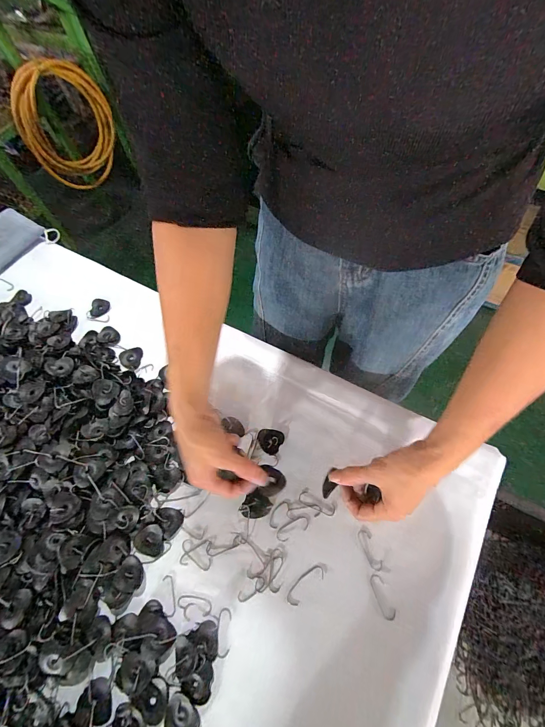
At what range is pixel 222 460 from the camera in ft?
1.12

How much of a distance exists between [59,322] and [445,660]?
0.69m

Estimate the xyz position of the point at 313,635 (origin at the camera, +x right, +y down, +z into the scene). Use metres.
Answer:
(0.044, 0.288, 0.351)

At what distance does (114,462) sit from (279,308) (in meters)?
0.32

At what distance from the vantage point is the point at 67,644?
34.0 cm

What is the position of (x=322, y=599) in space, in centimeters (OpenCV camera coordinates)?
(5.5, 26.0, 36.5)

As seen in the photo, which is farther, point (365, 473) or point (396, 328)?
point (396, 328)

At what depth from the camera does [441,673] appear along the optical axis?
0.33 metres

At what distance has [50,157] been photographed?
129.0cm

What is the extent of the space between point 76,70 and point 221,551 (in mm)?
1724

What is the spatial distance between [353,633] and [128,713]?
0.775ft

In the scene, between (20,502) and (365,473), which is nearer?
(365,473)

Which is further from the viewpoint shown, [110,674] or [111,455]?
[111,455]

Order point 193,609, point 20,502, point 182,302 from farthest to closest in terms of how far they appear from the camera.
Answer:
point 20,502 → point 193,609 → point 182,302

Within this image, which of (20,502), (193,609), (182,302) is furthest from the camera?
(20,502)

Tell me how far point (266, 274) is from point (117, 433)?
30.3 cm

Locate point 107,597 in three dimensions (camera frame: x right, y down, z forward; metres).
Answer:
(-0.186, 0.264, 0.374)

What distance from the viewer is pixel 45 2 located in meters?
1.30

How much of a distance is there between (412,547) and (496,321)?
0.854ft

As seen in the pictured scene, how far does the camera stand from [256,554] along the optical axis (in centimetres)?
38.7

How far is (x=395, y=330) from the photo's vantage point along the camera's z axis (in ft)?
1.34

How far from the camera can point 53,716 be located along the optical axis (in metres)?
0.33

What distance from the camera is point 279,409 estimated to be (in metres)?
0.47
